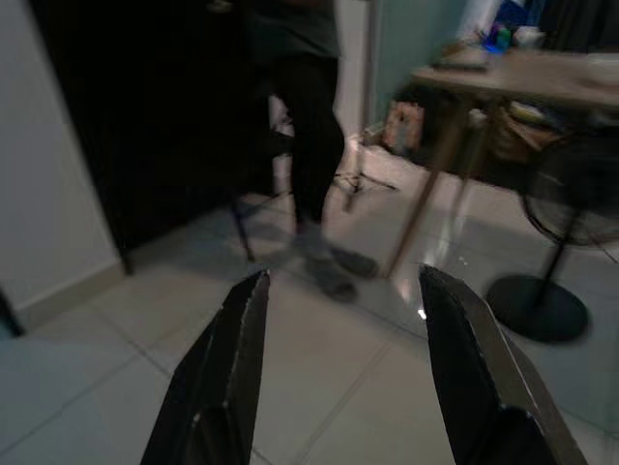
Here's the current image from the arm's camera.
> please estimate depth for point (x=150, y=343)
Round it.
41in
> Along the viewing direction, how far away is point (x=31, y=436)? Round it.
34in
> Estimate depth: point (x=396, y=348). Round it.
41in
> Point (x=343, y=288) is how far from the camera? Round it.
48in
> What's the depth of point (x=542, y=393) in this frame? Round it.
3in
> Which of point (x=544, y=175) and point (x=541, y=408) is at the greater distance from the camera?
point (x=544, y=175)
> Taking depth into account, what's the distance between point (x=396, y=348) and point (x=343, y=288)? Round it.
10in
